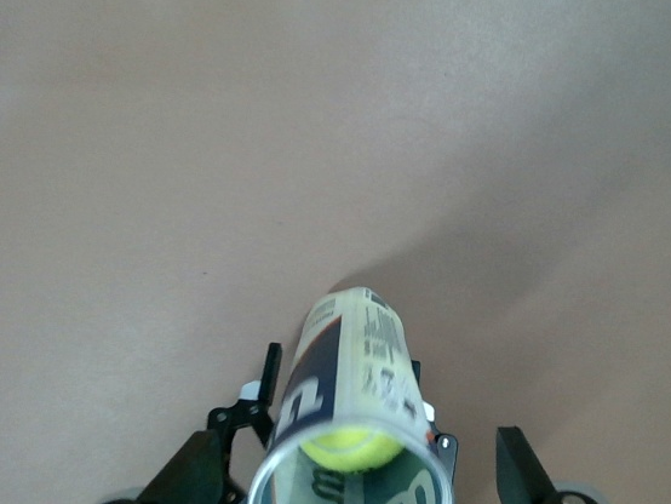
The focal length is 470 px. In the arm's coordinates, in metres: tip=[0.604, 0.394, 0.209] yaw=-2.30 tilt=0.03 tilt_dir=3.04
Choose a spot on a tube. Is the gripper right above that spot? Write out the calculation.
Tube: at (351, 361)
Going straight down, the gripper lands at: (364, 375)
Error right in the picture ≈ -0.006 m
Error up in the picture ≈ 0.001 m
Picture right, in the arm's axes = (cos(yaw), sin(yaw)) = (cos(-2.30), sin(-2.30)) = (-0.666, -0.746)
Picture up, in the arm's axes = (-sin(yaw), cos(yaw)) = (0.746, -0.666)
Move = error right × picture right + error up × picture up = -0.006 × (-0.666, -0.746) + 0.001 × (0.746, -0.666) = (0.005, 0.004) m
New position = tip + move = (0.604, 0.394) + (0.005, 0.004) = (0.609, 0.398) m
Distance to move = √(0.005² + 0.004²) = 0.006 m
Lined up (within 0.02 m)? 0.006 < 0.02, so yes
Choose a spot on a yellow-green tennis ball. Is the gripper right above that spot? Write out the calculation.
Yellow-green tennis ball: at (351, 448)
Going straight down, the gripper lands at: (364, 375)
Error right in the picture ≈ -0.008 m
Error up in the picture ≈ -0.050 m
Picture right, in the arm's axes = (cos(yaw), sin(yaw)) = (cos(-2.30), sin(-2.30)) = (-0.666, -0.746)
Picture up, in the arm's axes = (-sin(yaw), cos(yaw)) = (0.746, -0.666)
Move = error right × picture right + error up × picture up = -0.008 × (-0.666, -0.746) + (-0.050) × (0.746, -0.666) = (-0.032, 0.039) m
New position = tip + move = (0.604, 0.394) + (-0.032, 0.039) = (0.572, 0.433) m
Distance to move = √((-0.032)² + 0.039²) = 0.050 m
Lined up (within 0.02 m)? 0.050 ≥ 0.02, so no
